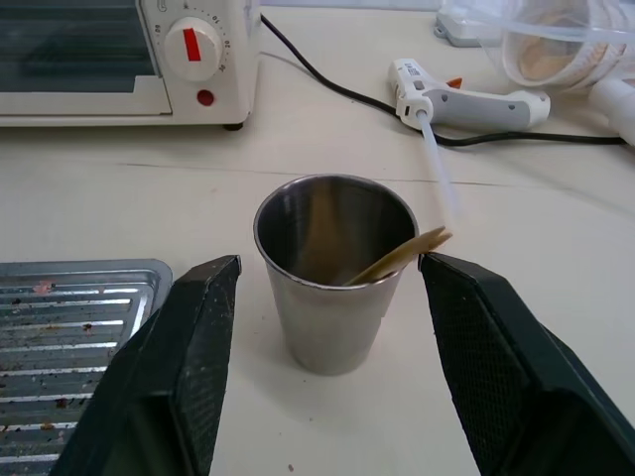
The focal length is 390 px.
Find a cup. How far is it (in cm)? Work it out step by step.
Pixel: (322, 227)
Edge pixels: (288, 347), (355, 176)
Span in the image = √((355 - 288)² + (347 - 176)²) = 184 px
Physical span ≈ 9.0 cm
Depth = focal length × physical span / span in the image = 390 × 9.0 / 184 = 19.1 cm
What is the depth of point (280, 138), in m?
0.35
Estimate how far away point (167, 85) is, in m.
0.29
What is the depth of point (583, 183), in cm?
29.8
